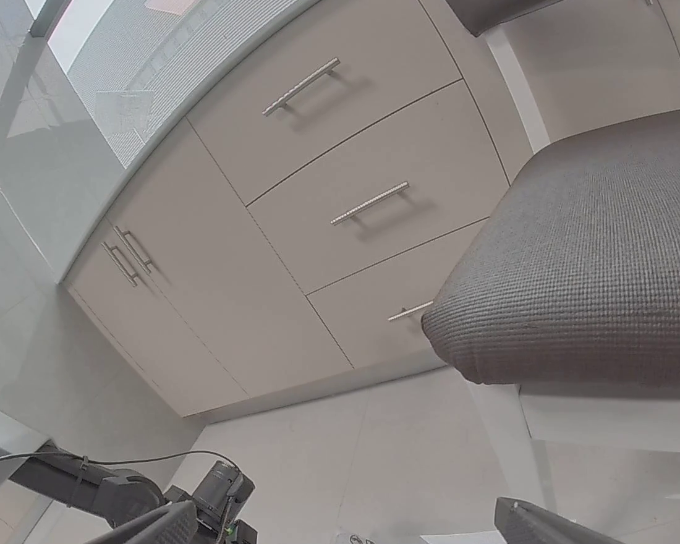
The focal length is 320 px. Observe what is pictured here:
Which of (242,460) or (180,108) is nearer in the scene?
(180,108)

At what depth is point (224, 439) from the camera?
0.979 metres

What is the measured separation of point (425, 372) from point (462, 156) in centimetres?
52.1

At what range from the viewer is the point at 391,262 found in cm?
61.7

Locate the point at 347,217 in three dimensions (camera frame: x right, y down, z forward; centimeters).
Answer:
(1.3, -9.8, 58.3)

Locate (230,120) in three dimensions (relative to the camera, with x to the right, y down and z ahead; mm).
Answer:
(-198, -285, 570)

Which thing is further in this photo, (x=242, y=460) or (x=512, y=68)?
(x=242, y=460)

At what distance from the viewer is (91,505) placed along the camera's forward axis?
187 mm

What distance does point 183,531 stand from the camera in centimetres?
6.5

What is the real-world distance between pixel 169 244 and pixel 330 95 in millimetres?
495

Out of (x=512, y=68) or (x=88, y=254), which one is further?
(x=88, y=254)

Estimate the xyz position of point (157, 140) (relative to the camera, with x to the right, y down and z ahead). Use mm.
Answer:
(-373, -288, 611)

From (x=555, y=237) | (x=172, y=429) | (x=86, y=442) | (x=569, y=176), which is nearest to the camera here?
(x=555, y=237)

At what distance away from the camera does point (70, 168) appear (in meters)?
1.084

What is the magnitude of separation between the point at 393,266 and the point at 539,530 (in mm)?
573

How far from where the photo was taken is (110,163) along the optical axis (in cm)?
126.9

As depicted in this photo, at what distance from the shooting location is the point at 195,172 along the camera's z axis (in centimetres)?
63.1

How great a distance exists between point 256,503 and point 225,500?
48.7 centimetres

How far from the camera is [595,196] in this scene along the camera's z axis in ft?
0.453

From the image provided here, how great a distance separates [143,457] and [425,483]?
96.2 centimetres

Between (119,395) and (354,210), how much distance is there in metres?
0.996

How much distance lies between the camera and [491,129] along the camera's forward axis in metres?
0.477

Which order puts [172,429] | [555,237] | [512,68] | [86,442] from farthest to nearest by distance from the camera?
[172,429]
[86,442]
[512,68]
[555,237]
